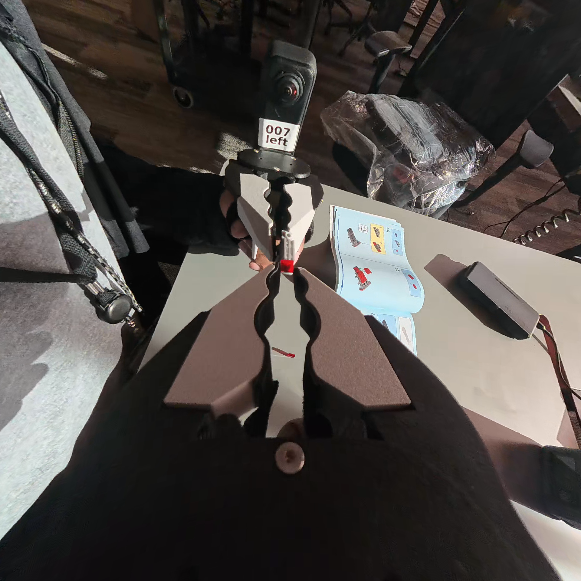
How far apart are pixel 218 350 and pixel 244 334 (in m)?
0.011

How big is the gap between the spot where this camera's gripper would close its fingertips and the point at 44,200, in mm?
175

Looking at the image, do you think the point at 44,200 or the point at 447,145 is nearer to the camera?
the point at 44,200

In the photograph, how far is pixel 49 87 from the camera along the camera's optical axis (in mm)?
184

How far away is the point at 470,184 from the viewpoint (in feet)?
5.961

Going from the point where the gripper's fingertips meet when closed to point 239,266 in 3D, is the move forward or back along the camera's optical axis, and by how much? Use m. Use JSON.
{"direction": "forward", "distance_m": 0.182}

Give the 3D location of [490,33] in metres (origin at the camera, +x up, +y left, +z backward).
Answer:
(0.897, -0.697, -0.850)

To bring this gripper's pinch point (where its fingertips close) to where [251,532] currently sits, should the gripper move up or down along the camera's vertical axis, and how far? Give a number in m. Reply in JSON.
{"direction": "down", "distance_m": 0.055}

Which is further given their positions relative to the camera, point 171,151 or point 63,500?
point 171,151

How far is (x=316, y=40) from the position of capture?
2.482m

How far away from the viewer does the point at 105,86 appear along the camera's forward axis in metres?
1.498

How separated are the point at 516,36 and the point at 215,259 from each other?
128.3 centimetres

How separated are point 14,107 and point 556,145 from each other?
1.444 m

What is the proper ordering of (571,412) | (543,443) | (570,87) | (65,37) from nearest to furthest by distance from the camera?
1. (543,443)
2. (571,412)
3. (570,87)
4. (65,37)

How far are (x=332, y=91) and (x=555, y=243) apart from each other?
7.160ft

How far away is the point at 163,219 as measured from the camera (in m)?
0.305

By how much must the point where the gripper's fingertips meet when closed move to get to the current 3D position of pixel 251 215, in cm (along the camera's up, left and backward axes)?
(4.1, 2.8, -2.8)

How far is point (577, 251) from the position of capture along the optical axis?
1074 millimetres

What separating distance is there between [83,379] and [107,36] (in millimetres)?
2617

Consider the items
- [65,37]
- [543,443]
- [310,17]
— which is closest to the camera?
[543,443]

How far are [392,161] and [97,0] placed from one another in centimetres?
279.4

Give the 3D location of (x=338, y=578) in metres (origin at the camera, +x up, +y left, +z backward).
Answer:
(-0.044, -0.007, -0.037)

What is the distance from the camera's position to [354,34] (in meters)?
2.467

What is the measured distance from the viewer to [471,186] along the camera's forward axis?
1.816 metres

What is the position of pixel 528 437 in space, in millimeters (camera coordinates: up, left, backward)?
(-196, -317, -325)

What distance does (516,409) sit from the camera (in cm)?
33.8

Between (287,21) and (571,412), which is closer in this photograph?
(571,412)
